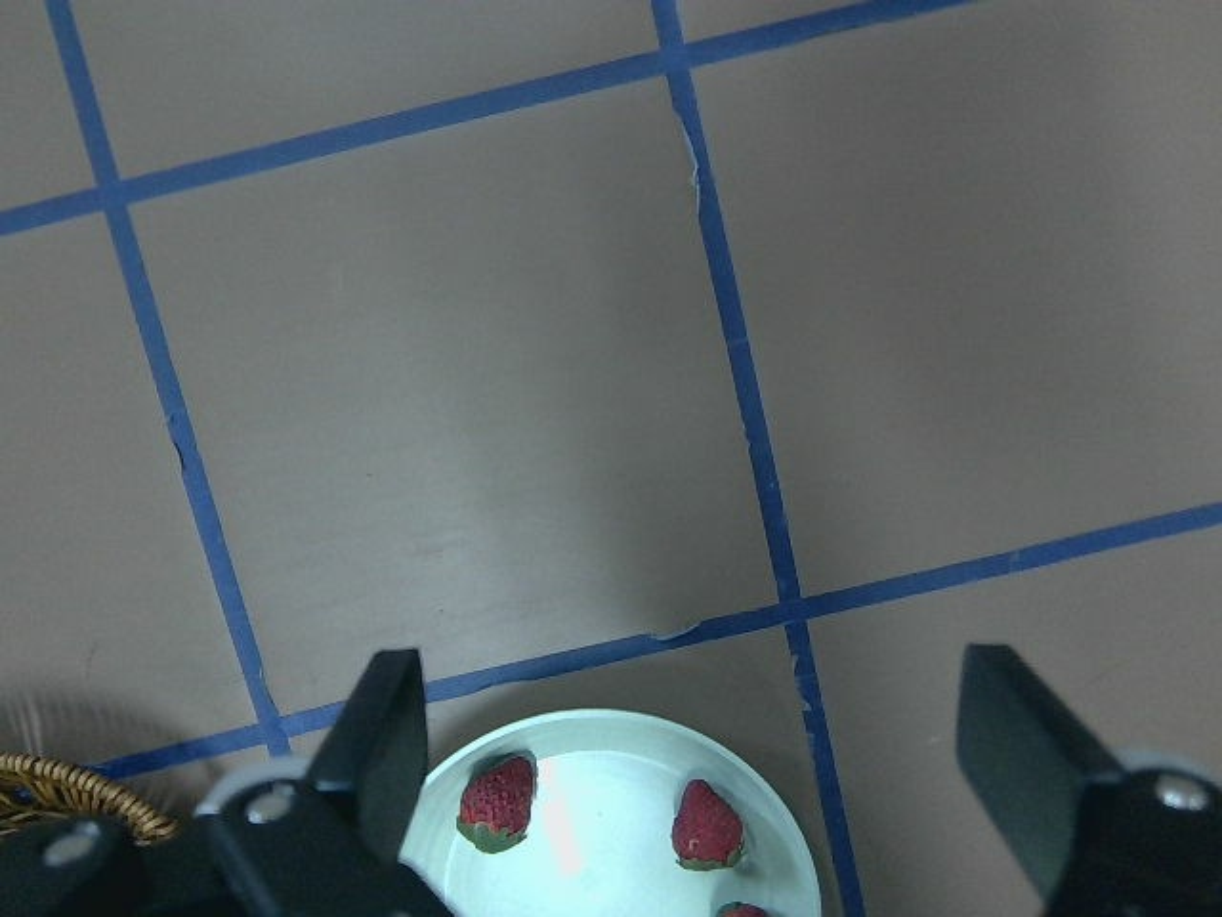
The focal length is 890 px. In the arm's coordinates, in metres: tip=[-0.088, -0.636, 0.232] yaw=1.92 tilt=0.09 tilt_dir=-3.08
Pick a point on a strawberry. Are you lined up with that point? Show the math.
Strawberry: at (707, 831)
Spot straight below the gripper: (651, 484)
Gap right in the image ~ 0.020 m
Gap up in the image ~ -0.143 m
Image right, in the arm's axes = (cos(yaw), sin(yaw)) = (cos(1.92), sin(1.92)) = (-0.342, 0.940)
Image up, in the arm's axes = (-sin(yaw), cos(yaw)) = (-0.940, -0.342)
Move = gap right * image right + gap up * image up = 0.020 * (-0.342, 0.940) + (-0.143) * (-0.940, -0.342) = (0.128, 0.068) m
Goal = tip + move = (-0.088, -0.636) + (0.128, 0.068) = (0.040, -0.568) m
Length of the move = sqrt(0.128**2 + 0.068**2) = 0.145 m
Lined up (within 0.02 m)? 0.145 >= 0.02, so no
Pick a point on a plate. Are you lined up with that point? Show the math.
Plate: at (596, 854)
Spot straight below the gripper: (651, 484)
Gap right in the image ~ -0.028 m
Gap up in the image ~ -0.168 m
Image right, in the arm's axes = (cos(yaw), sin(yaw)) = (cos(1.92), sin(1.92)) = (-0.342, 0.940)
Image up, in the arm's axes = (-sin(yaw), cos(yaw)) = (-0.940, -0.342)
Move = gap right * image right + gap up * image up = -0.028 * (-0.342, 0.940) + (-0.168) * (-0.940, -0.342) = (0.167, 0.031) m
Goal = tip + move = (-0.088, -0.636) + (0.167, 0.031) = (0.079, -0.605) m
Length of the move = sqrt(0.167**2 + 0.031**2) = 0.170 m
Lined up (within 0.02 m)? 0.170 >= 0.02, so no
